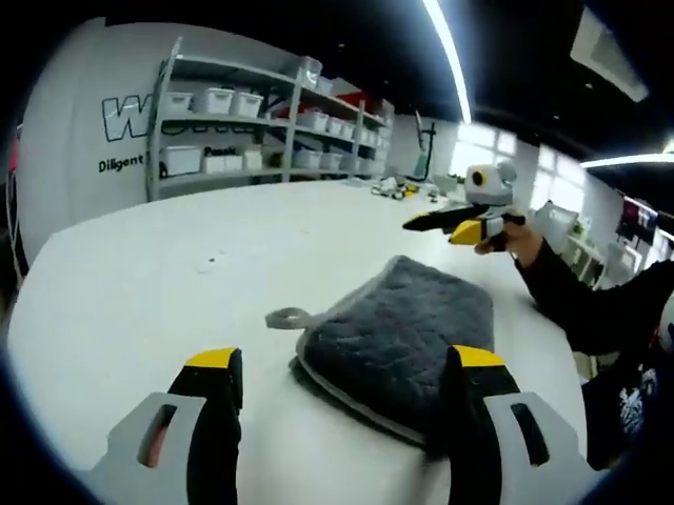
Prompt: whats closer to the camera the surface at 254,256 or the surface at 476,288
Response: The surface at 476,288 is in front.

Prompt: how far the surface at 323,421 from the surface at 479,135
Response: roughly 623cm

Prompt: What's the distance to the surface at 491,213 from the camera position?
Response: Depth: 27cm.

